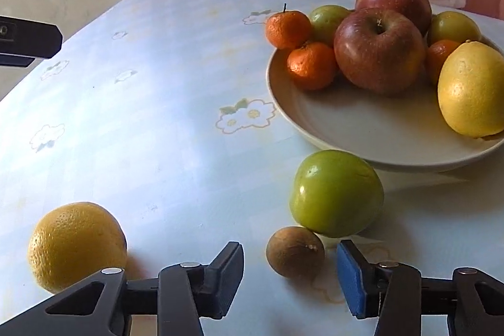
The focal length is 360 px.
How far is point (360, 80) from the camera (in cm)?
24.2
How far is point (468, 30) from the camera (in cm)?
25.0
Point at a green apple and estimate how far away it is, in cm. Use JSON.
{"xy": [335, 191], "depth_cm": 17.1}
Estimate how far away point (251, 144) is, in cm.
25.4
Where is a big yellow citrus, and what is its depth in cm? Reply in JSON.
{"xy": [477, 88], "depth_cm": 19.2}
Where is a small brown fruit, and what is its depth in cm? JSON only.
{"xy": [296, 252], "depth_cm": 17.0}
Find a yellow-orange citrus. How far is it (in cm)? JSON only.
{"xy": [72, 244], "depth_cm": 15.7}
